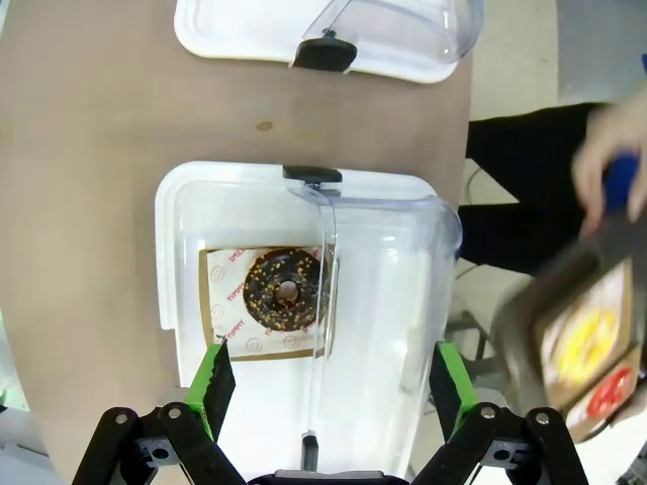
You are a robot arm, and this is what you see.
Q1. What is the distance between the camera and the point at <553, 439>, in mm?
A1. The estimated depth of the point at <553, 439> from the camera is 74 millimetres.

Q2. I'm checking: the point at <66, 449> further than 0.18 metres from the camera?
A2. yes

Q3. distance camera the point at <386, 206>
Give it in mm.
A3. The point at <386, 206> has a depth from the camera of 395 millimetres.

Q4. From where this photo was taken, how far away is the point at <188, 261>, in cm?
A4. The z-distance from the camera to the point at <188, 261> is 37.0 centimetres.

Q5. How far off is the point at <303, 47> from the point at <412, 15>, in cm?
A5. The distance separating the point at <412, 15> and the point at <303, 47> is roughly 16.1 centimetres.

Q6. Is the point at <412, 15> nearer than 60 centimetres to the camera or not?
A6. yes

